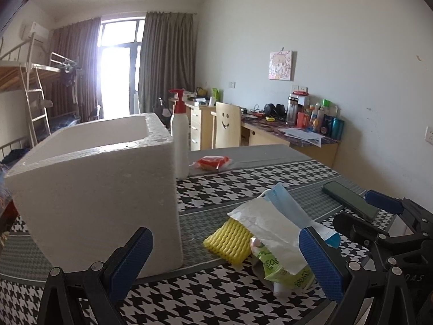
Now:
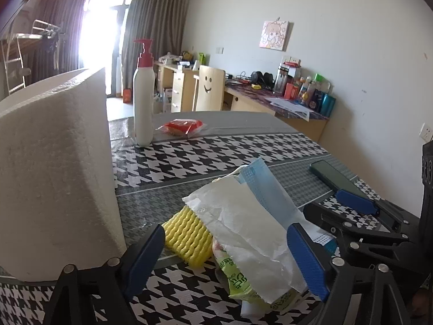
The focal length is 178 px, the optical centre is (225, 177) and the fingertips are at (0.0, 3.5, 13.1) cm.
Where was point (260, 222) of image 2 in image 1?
[283, 225]
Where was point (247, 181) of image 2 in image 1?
[271, 200]
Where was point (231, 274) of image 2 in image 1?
[265, 260]
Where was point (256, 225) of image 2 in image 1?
[281, 226]
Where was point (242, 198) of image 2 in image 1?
[269, 210]
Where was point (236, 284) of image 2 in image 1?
[269, 267]
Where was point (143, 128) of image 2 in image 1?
[181, 165]
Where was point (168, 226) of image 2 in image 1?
[213, 237]
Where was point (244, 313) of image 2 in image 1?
[276, 292]
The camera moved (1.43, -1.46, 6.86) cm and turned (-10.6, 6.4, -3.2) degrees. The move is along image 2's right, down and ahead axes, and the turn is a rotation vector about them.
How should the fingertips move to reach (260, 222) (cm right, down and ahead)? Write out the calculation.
Same point in image 1: (283, 225)
Lens distortion: too large to triangulate
Estimated depth ~ 13.2 cm
Right of the camera ~ 2.7 cm
Down from the camera ~ 3.5 cm
From the fingertips = (right, down, depth) - fingertips = (2.7, 3.5, 13.2) - (0.0, 3.5, 13.1) = (2.7, 0.0, 0.1) cm
Would the fingertips close on that exact spot? maybe
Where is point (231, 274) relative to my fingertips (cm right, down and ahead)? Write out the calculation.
Same point in image 1: (265, 260)
Lens distortion: noticeable, but triangulation still works here
Corrected for the turn = (265, 260) rotated by (10.6, -6.4, 3.2) degrees = (239, 223)
Shift in y = 223 - 274 = -51 px
Pixels from centre = 223 - 177 = 46 px
Depth = (focal length * move down - pixels from centre * move ahead) / shift = (178 * (-1.46) - 46 * 6.86) / (-51) = (-259.88 - 315.56) / (-51) = -575.44 / (-51) = 11.3 cm
Right of the camera ~ 0.4 cm
Down from the camera ~ 6.9 cm
From the fingertips = (right, down, depth) - fingertips = (0.4, 6.9, 11.3) - (0.0, 3.5, 13.1) = (0.4, 3.4, -1.8) cm
Would the fingertips close on that exact spot? no
